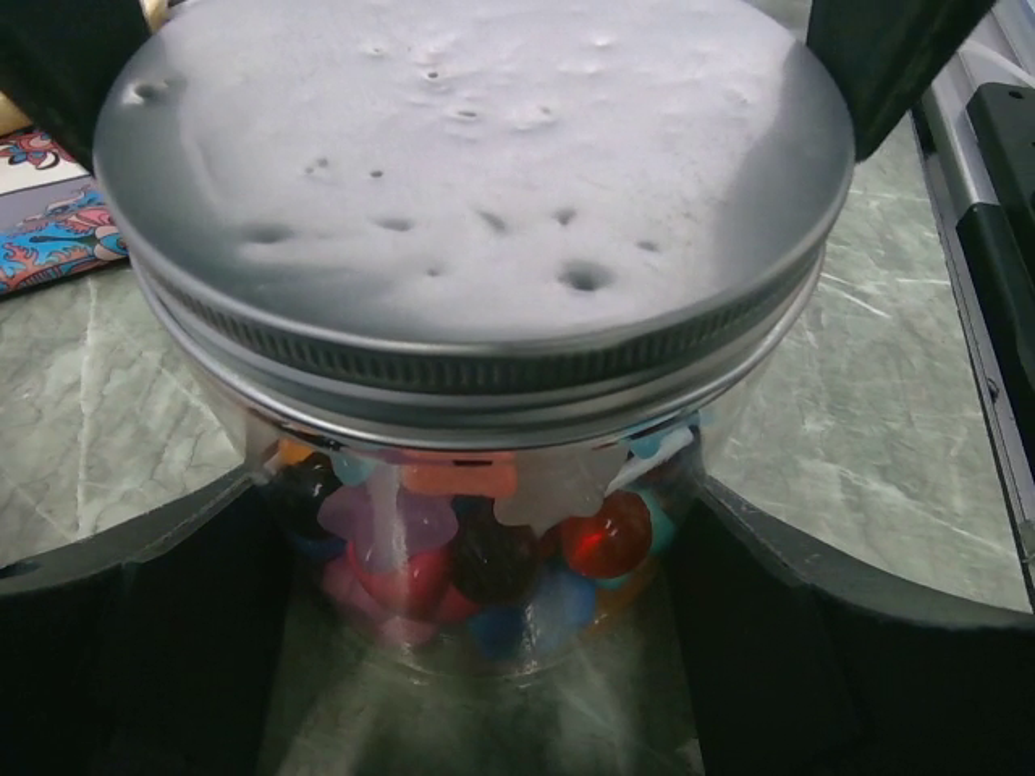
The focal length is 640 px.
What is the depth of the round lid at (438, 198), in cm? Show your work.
Real size ≈ 6.9 cm
Opposite edges: (109, 198), (843, 198)
Apparent size = 843 - 109 = 734 px
Distance = focal length · real size / apparent size = 640 · 6.9 / 734 = 6.0 cm
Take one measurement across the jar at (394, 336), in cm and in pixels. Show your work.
Real size ≈ 6.0 cm
Opposite edges: (173, 336), (781, 336)
Apparent size = 781 - 173 = 608 px
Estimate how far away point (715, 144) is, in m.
0.064
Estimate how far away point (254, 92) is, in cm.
6.8
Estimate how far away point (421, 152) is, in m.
0.062
